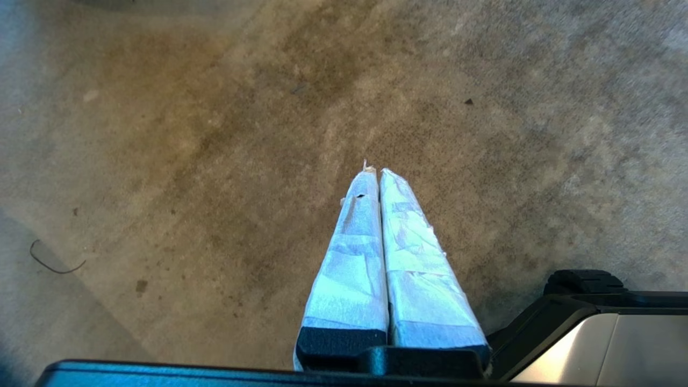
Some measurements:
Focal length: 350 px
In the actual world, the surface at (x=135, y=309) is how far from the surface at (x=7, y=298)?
about 222 millimetres

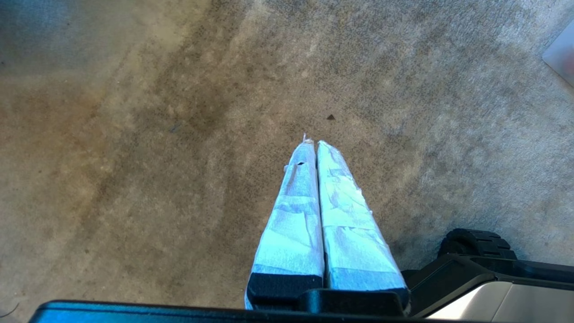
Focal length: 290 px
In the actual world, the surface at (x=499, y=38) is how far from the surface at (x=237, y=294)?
about 683 millimetres

